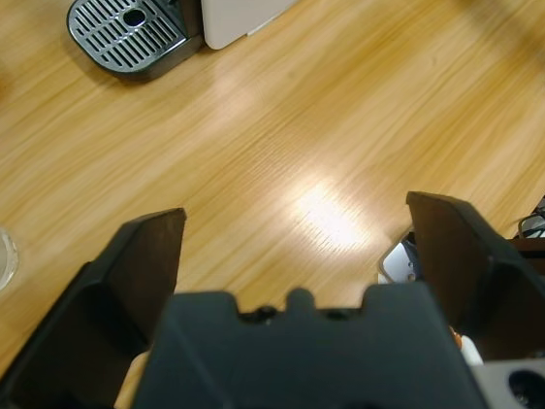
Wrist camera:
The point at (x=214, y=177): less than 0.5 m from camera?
Yes.

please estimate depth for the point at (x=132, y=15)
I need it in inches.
10.9 in.

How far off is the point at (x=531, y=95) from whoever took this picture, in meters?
0.379 m.

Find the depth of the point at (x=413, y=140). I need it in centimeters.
33.5 cm.

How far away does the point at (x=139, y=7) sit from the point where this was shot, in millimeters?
275 mm.

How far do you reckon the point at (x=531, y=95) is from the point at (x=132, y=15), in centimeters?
48.8 cm.

